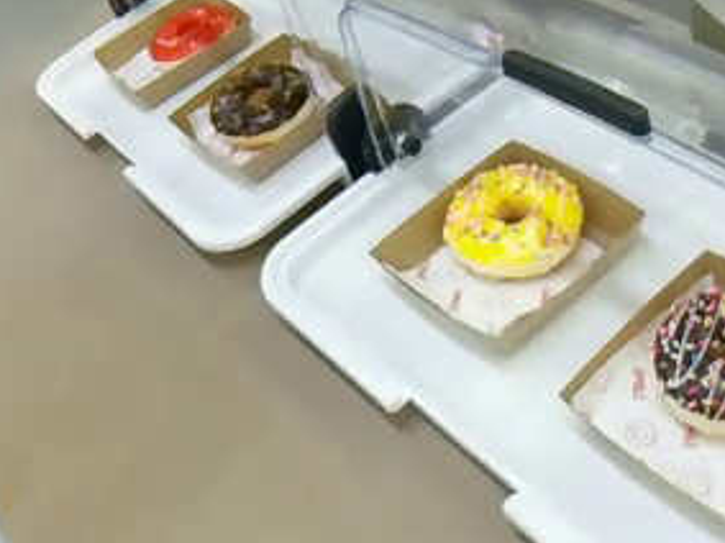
Carrying the sprinkled dark donut seen at [260, 98] to the black handle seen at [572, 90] means a horizontal move to the right in the frame.
If the sprinkled dark donut seen at [260, 98] were picked up and set down at the yellow donut seen at [516, 218], it would have traveled across the image to the right.
For the sprinkled dark donut seen at [260, 98] versus the yellow donut seen at [516, 218] in the camera frame, the vertical direction is up.
Pushing the yellow donut seen at [516, 218] to the black handle moves it, in depth from the camera, closer
Vertical direction in the photo, the yellow donut seen at [516, 218] to the black handle: up.
